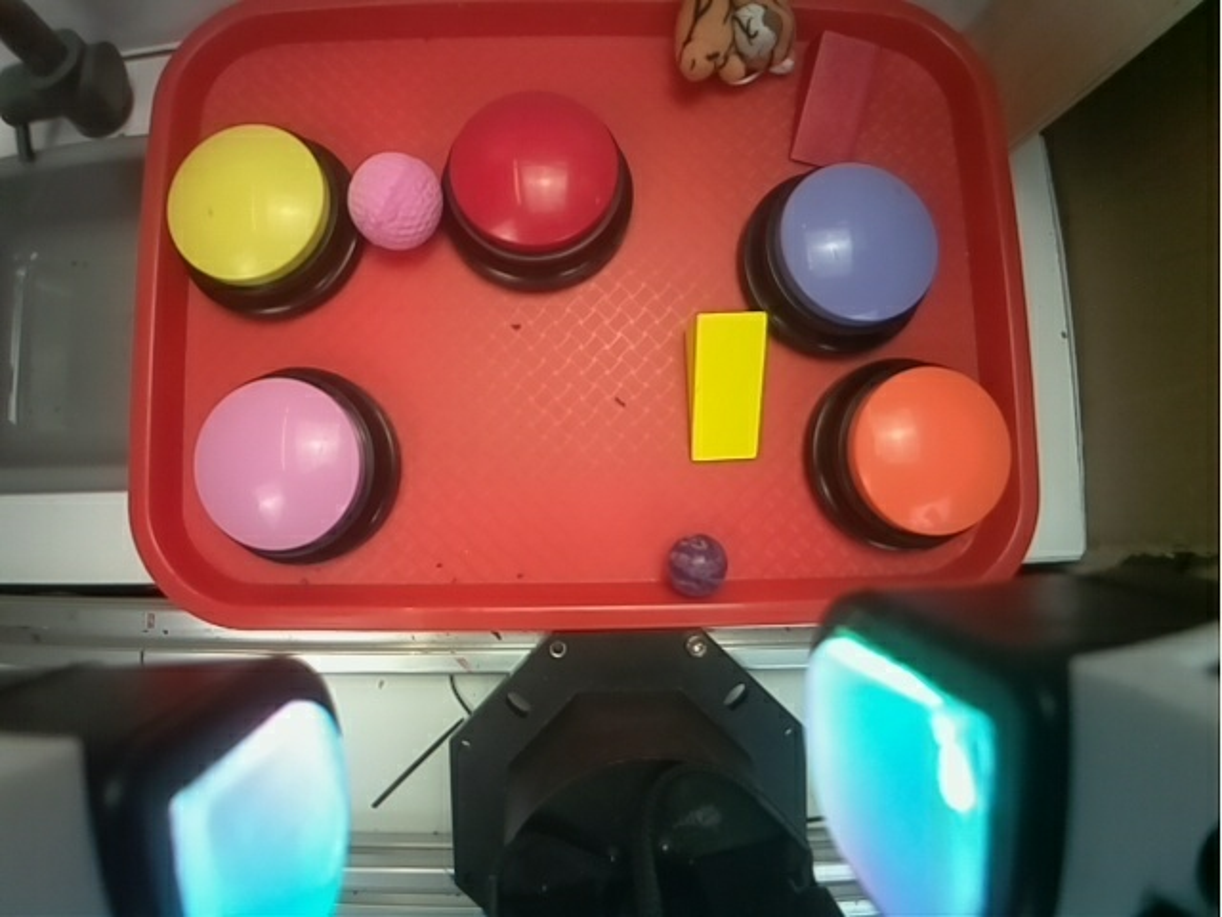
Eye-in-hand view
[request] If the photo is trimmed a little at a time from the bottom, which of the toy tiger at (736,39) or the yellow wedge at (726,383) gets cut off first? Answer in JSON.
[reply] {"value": "the yellow wedge"}
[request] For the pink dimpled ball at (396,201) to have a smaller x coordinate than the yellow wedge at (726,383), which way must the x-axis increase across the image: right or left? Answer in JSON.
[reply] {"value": "right"}
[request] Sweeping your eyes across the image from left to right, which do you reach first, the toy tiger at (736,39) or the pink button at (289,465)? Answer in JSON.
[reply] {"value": "the pink button"}
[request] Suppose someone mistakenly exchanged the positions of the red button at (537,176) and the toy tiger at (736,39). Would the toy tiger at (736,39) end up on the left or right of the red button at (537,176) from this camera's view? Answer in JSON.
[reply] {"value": "left"}
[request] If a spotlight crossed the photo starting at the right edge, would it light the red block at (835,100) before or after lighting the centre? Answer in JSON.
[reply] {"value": "before"}
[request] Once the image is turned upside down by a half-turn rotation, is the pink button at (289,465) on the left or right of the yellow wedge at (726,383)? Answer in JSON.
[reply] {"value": "right"}
